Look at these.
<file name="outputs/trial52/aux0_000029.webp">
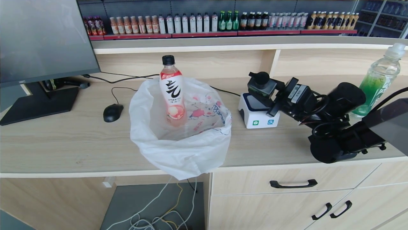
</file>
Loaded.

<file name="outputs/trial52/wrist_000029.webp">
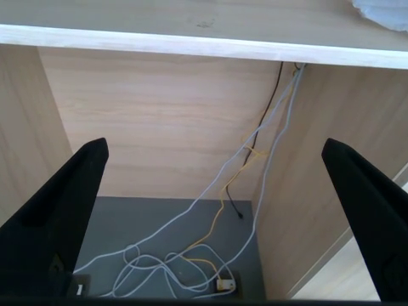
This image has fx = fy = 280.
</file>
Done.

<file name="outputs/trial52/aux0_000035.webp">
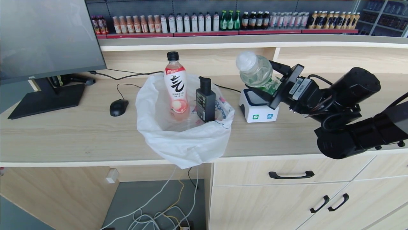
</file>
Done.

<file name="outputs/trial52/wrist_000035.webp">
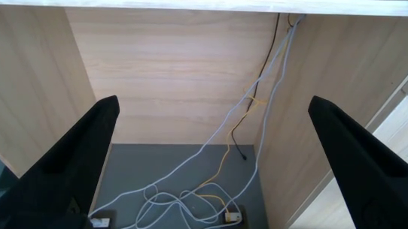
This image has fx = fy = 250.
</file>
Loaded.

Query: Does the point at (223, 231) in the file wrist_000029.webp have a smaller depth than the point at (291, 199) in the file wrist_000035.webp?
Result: no
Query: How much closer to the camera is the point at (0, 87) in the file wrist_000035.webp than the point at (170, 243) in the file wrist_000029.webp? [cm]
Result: 61.7
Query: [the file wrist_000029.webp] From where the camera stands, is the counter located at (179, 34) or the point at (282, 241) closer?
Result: counter located at (179, 34)
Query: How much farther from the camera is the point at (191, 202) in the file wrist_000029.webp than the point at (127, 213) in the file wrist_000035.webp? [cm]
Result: 18.5
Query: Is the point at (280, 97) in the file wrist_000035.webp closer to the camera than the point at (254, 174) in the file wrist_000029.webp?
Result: yes
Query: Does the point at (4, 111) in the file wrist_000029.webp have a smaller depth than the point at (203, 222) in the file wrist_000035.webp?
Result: yes
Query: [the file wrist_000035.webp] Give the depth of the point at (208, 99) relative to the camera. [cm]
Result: 112.7
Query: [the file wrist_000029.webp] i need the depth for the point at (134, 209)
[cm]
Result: 127.4
